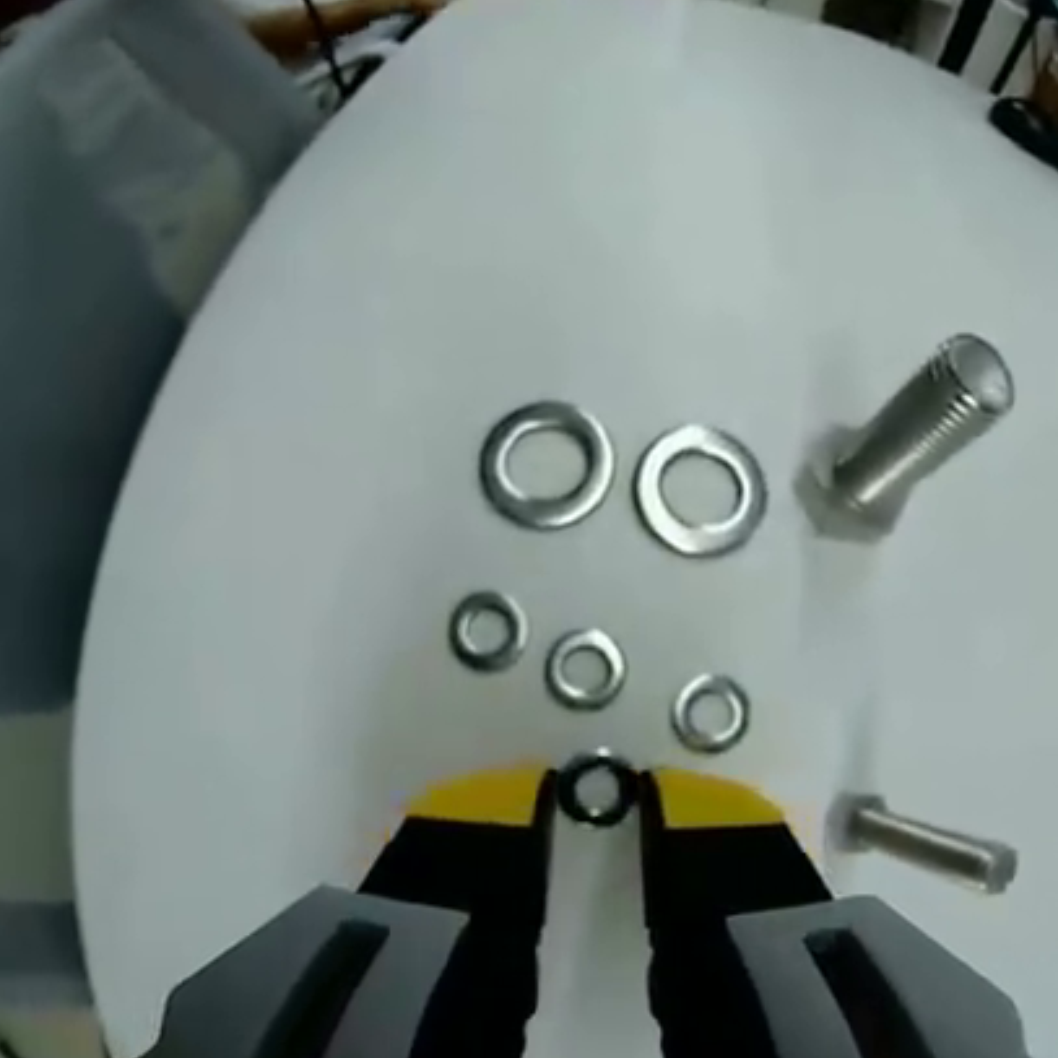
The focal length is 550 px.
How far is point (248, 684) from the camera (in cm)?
12.6
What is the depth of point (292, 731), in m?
0.123
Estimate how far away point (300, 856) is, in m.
0.113
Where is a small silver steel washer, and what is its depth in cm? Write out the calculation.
Location: (479, 604)
Endpoints: (488, 591), (488, 671)
Apparent size = 671 - 591 = 80 px
Real size ~ 2.0 cm
Depth = focal length * real size / apparent size = 550 * 2.0 / 80 = 13.8 cm
